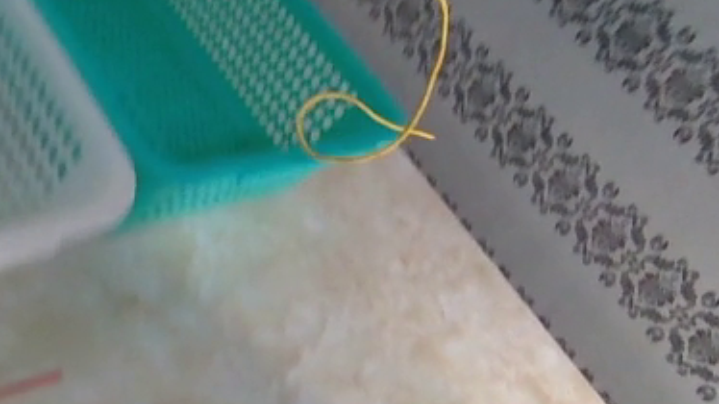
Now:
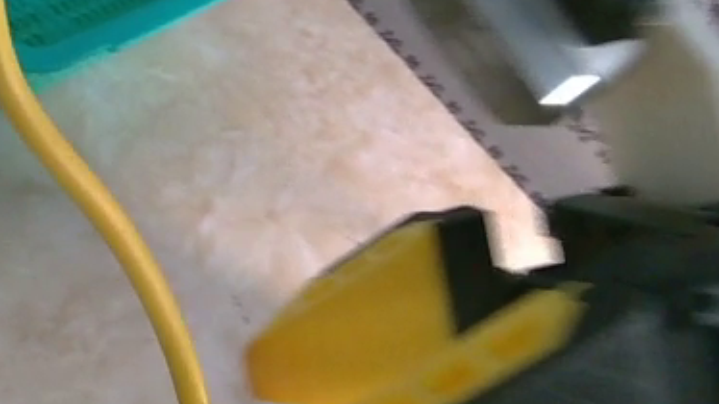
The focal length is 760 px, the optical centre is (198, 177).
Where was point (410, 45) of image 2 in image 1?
[503, 255]
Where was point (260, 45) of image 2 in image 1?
[360, 224]
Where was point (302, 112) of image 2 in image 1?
[395, 292]
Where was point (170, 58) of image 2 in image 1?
[275, 219]
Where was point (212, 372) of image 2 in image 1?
out of view
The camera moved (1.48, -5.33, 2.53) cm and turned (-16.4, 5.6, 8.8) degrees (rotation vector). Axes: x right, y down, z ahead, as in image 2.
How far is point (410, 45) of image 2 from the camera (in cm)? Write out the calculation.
Same point in image 1: (503, 255)
Lens distortion: small
Without the rotation = (503, 255) rotated by (16.4, -5.6, -8.8) degrees = (416, -4)
Shift in y = -4 - 45 = -49 px
Pixels from centre = -4 - 177 = -181 px
Depth = (focal length · move down - pixels from centre · move ahead) / shift = (760 · (-5.33) - (-181) · 2.53) / (-49) = (-4050.8 - (-457.93)) / (-49) = -3592.87 / (-49) = 73.3 cm
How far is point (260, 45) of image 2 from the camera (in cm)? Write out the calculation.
Same point in image 1: (360, 224)
Lens distortion: small
Without the rotation = (360, 224) rotated by (16.4, -5.6, -8.8) degrees = (275, -15)
Shift in y = -15 - 45 = -60 px
Pixels from centre = -15 - 177 = -192 px
Depth = (focal length · move down - pixels from centre · move ahead) / shift = (760 · (-5.33) - (-192) · 2.53) / (-60) = (-4050.8 - (-485.76)) / (-60) = -3565.04 / (-60) = 59.4 cm
